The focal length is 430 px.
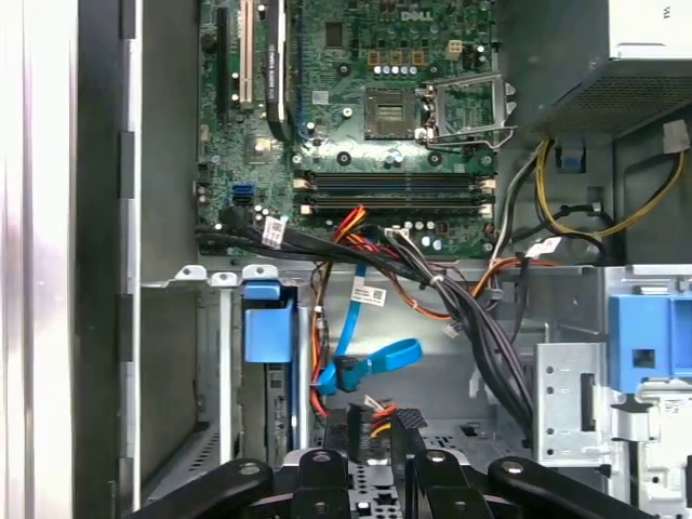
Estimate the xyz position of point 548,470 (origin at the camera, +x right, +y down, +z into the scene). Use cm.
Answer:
(5.1, 5.2, 10.6)

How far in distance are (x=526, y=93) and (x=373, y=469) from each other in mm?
284

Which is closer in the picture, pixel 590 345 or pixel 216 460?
pixel 590 345

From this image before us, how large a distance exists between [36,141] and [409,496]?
0.691 feet

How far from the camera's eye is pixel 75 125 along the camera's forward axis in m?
0.194

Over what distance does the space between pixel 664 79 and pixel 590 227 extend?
0.147m

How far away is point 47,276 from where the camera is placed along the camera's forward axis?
190 millimetres

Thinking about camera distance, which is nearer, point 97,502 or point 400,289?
point 97,502

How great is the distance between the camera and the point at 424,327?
0.367 metres

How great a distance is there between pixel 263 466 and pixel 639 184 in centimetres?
36.1

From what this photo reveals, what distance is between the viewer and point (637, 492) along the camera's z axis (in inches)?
8.26

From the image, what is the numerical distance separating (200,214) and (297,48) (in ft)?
0.525

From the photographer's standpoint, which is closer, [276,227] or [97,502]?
[97,502]

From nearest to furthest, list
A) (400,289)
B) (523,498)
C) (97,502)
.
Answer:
(523,498), (97,502), (400,289)

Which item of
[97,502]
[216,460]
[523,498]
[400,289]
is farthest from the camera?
[400,289]

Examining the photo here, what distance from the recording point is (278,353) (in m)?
0.211

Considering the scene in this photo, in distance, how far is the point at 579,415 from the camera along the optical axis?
0.682 feet

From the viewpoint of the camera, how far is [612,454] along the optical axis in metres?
0.209

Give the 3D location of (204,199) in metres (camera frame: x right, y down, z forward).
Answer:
(-0.110, -0.052, 0.342)

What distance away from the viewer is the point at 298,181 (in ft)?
1.095

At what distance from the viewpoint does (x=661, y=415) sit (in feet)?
0.680

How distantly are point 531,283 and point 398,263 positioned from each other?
0.089 metres

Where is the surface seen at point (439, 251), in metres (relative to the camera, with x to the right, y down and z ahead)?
(0.079, -0.011, 0.353)
